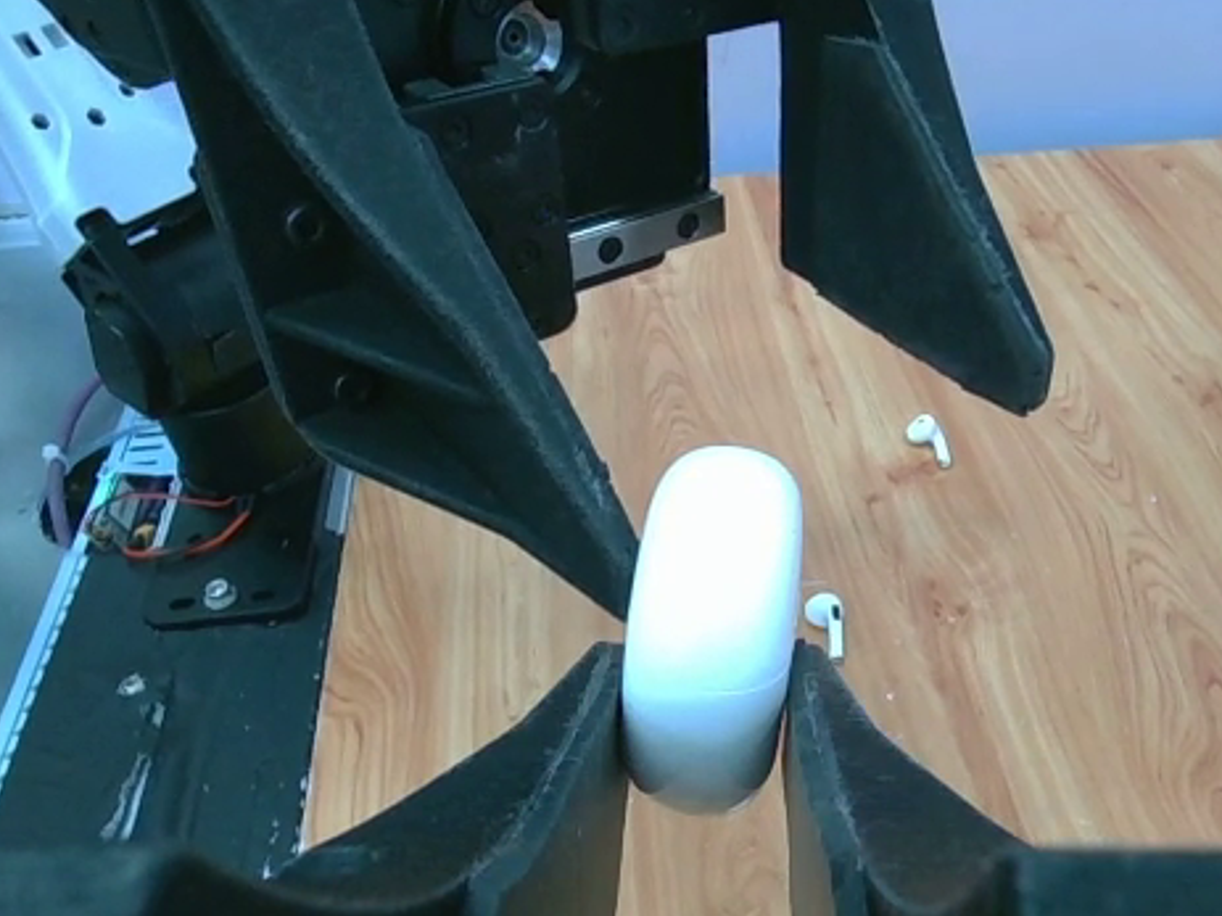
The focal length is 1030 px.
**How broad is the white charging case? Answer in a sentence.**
I'd put it at 1.9 centimetres.

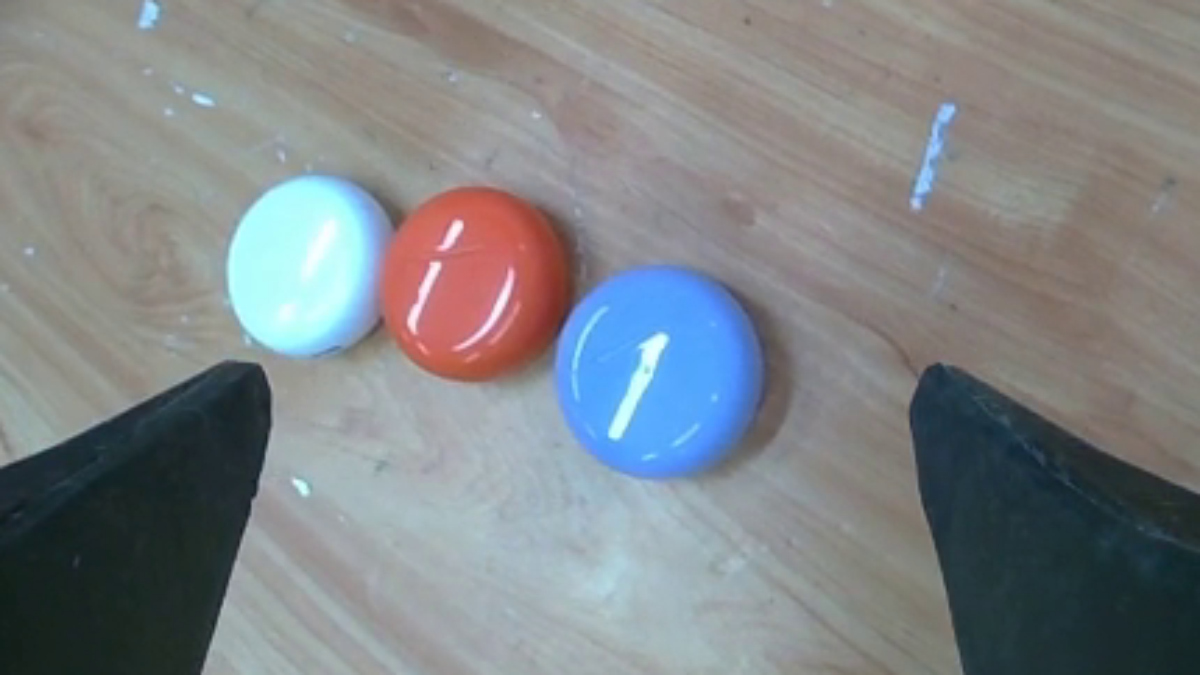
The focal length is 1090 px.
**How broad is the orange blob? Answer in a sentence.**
I'd put it at 4.8 centimetres.

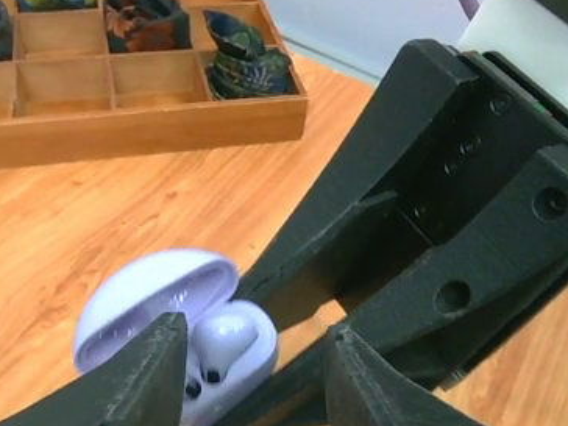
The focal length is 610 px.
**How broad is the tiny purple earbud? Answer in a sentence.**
I'd put it at 1.4 centimetres.

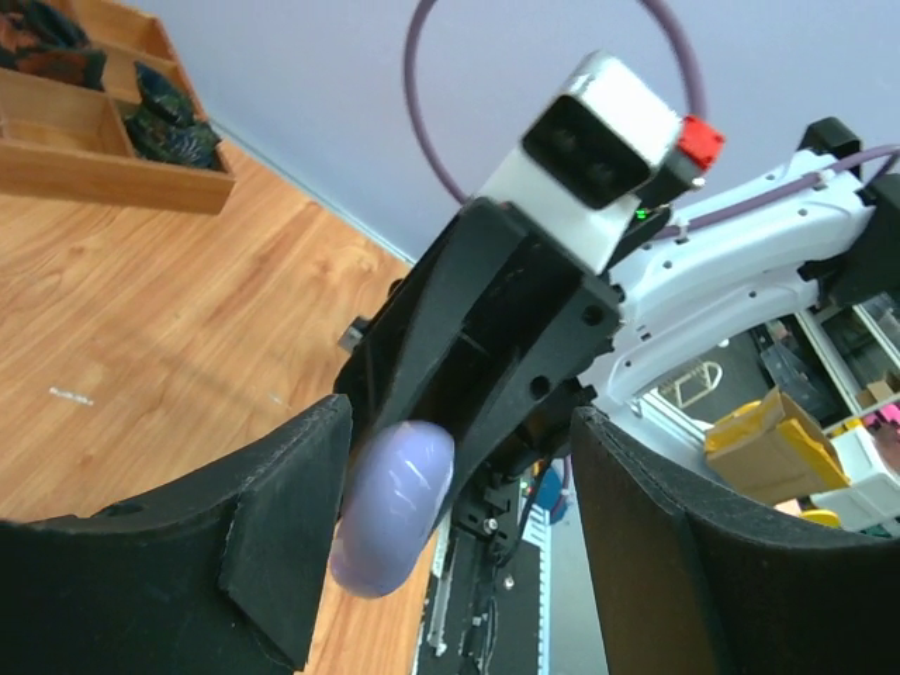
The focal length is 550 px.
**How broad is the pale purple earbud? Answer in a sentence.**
I'd put it at 2.6 centimetres.

